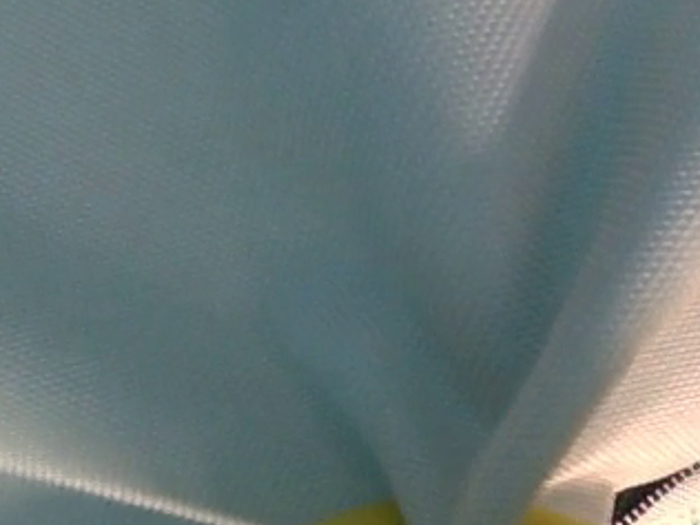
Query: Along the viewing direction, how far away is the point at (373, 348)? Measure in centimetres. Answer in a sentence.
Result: The camera is separated from the point at (373, 348) by 9 centimetres.
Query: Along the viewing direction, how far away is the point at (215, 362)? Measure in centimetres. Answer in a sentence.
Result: The camera is separated from the point at (215, 362) by 11 centimetres.
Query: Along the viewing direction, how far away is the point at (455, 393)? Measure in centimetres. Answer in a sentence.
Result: The camera is separated from the point at (455, 393) by 9 centimetres.
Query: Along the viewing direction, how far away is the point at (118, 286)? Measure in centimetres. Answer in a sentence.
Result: The camera is separated from the point at (118, 286) by 11 centimetres.
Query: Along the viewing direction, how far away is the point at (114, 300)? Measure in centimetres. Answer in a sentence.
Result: The camera is separated from the point at (114, 300) by 11 centimetres.
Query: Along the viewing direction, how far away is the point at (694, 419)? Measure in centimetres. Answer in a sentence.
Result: The camera is separated from the point at (694, 419) by 10 centimetres.
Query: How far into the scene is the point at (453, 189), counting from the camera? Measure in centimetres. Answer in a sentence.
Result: Along the camera's viewing axis, the point at (453, 189) is 9 centimetres out.
